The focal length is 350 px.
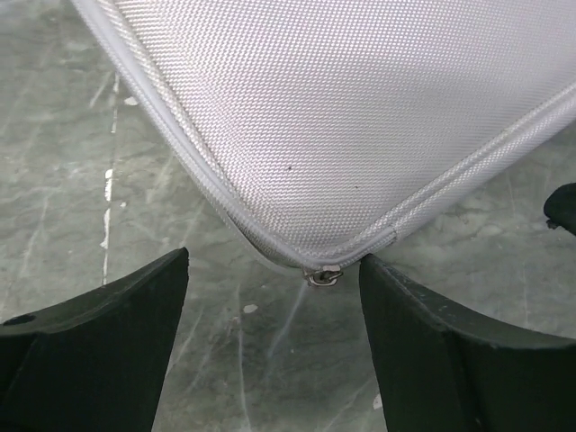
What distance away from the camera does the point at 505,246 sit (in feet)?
0.83

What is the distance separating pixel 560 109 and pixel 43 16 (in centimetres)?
27.8

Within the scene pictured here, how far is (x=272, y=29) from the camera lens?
125 mm

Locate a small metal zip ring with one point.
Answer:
(322, 277)

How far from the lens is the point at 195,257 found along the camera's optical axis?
21.1cm

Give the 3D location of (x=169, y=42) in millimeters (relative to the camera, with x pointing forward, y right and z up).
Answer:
(120, -40, 60)

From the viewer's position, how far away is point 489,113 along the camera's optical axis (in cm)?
15.1

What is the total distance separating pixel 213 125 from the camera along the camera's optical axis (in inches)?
4.89

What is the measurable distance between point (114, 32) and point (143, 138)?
0.307ft

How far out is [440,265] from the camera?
0.24 meters

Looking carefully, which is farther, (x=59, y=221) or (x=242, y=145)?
(x=59, y=221)

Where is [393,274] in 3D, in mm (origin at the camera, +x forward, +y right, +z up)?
(115, 35, -19)

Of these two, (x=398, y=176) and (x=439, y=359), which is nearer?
(x=439, y=359)

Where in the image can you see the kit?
(342, 117)

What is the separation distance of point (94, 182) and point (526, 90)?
22.5cm

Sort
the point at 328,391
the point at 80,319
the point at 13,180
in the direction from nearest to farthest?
the point at 80,319, the point at 13,180, the point at 328,391

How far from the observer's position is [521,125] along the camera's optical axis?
0.16 m

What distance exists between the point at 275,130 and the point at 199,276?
0.386 feet

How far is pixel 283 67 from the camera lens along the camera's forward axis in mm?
126
